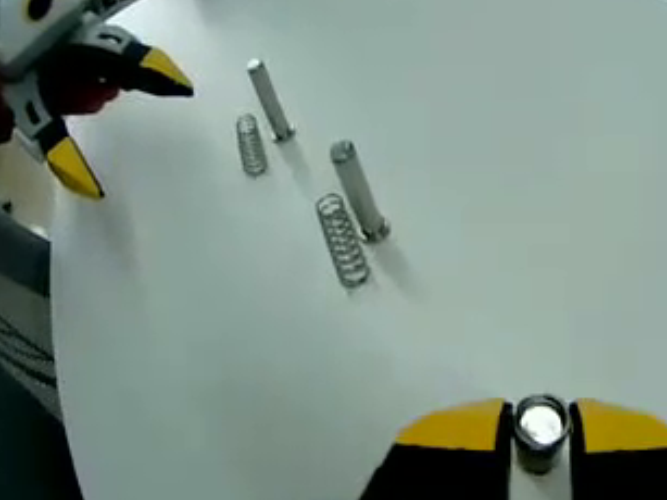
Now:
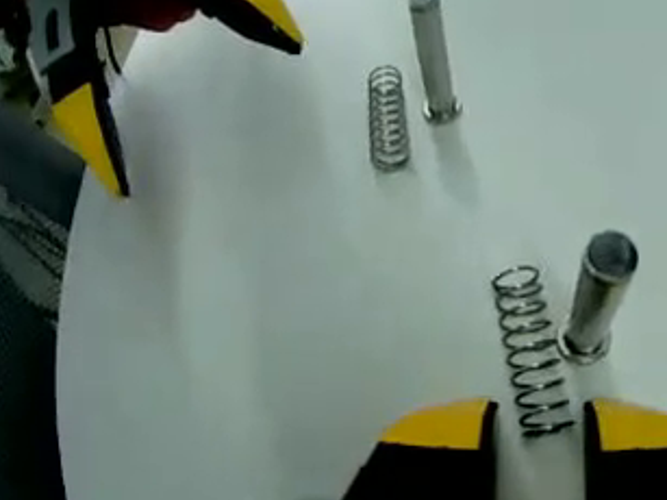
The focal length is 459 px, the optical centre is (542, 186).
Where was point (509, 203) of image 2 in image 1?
[327, 173]
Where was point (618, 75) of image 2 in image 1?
[392, 83]
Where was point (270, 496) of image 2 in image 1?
[212, 378]
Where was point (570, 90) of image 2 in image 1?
[361, 101]
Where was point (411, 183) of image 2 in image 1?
[274, 184]
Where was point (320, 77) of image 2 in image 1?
[206, 136]
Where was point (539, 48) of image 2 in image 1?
[341, 81]
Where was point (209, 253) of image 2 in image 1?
[156, 256]
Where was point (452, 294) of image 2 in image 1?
[300, 228]
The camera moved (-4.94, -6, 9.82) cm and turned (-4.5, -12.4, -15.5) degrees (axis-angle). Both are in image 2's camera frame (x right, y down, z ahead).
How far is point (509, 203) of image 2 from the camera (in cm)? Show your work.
Same point in image 1: (327, 173)
Lens distortion: too large to triangulate
Depth ≈ 16.8 cm
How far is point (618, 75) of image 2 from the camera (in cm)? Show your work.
Same point in image 1: (392, 83)
Lens distortion: too large to triangulate
Depth ≈ 21.4 cm
